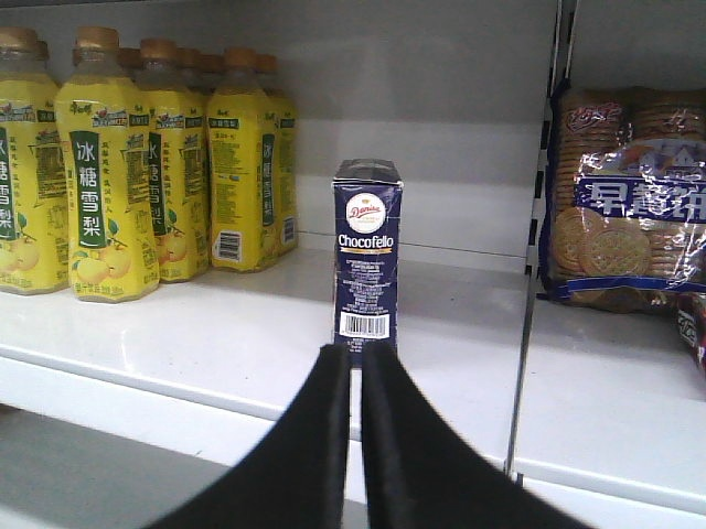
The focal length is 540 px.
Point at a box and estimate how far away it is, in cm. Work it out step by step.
Location: (366, 184)
Endpoints: (335, 262), (397, 262)
Span in pixels = 397 - 335 = 62 px
True span: about 3.7 cm
Depth = focal length * true span / span in pixels = 540 * 3.7 / 62 = 32.2 cm
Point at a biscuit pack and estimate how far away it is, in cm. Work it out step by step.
Location: (623, 237)
Endpoints: (623, 90), (623, 311)
Span in pixels = 311 - 90 = 221 px
True span: about 18.5 cm
Depth = focal length * true span / span in pixels = 540 * 18.5 / 221 = 45.2 cm
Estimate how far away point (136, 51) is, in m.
0.488
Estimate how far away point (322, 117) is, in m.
0.617
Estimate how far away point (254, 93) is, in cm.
52.8
